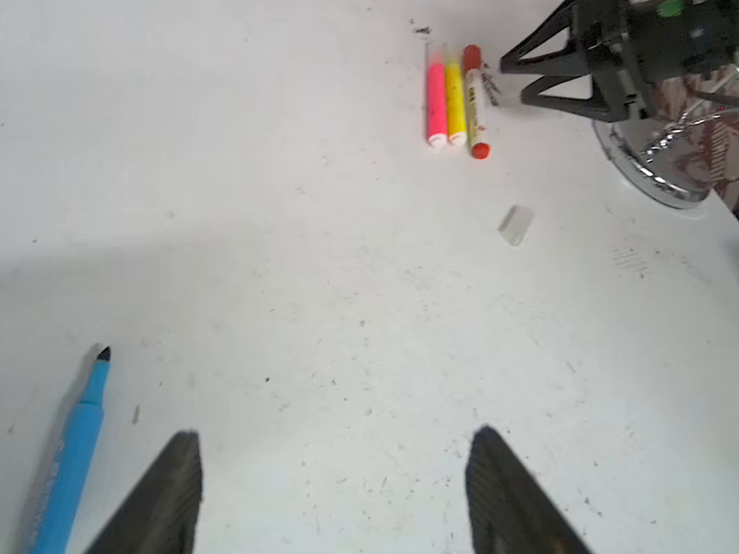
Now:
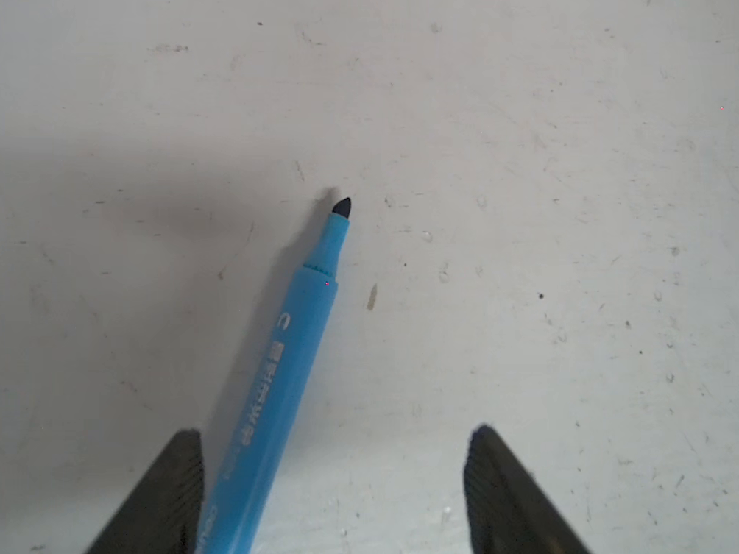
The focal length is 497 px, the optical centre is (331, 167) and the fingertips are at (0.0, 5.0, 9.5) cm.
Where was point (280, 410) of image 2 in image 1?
[60, 513]
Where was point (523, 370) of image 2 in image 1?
[258, 436]
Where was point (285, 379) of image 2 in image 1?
[63, 488]
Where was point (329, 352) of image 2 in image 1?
[101, 461]
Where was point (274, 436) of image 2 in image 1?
[56, 533]
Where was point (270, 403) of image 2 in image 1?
[51, 509]
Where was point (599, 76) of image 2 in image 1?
[295, 220]
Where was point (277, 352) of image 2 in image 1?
[55, 469]
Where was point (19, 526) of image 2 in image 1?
out of view
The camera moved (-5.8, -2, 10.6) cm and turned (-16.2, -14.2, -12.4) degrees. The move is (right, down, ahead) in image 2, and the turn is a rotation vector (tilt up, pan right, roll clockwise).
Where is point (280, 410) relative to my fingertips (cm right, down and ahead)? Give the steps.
Match in image 1: (60, 513)
Lens distortion: small, but non-square pixels can throw off triangulation
Depth: about 14.3 cm
Right of the camera: about -1.5 cm
Down from the camera: about 6.6 cm
From the fingertips = (right, down, depth) - fingertips = (-1.5, 6.6, 14.3) - (0.0, 5.0, 9.5) = (-1.5, 1.6, 4.8) cm
Between the fingers? no
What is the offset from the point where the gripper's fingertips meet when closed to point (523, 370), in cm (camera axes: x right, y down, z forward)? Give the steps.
Match in image 1: (258, 436)
Lens distortion: small
With the camera's turn undone = (258, 436) rotated by (16.2, 14.2, 12.4) degrees = (347, 266)
Parallax in x = 347 - 523 = -176 px
Pixels from centre = 347 - 331 = 16 px
Depth = (focal length * move right - pixels from centre * move ahead) / parallax = (497 * (-5.8) - 16 * 10.6) / (-176) = (-2882.6 - 169.6) / (-176) = -3052.2 / (-176) = 17.3 cm
Right of the camera: about 6.7 cm
Down from the camera: about 6.6 cm
From the fingertips = (right, down, depth) - fingertips = (6.7, 6.6, 17.3) - (0.0, 5.0, 9.5) = (6.7, 1.6, 7.8) cm
Between the fingers? no
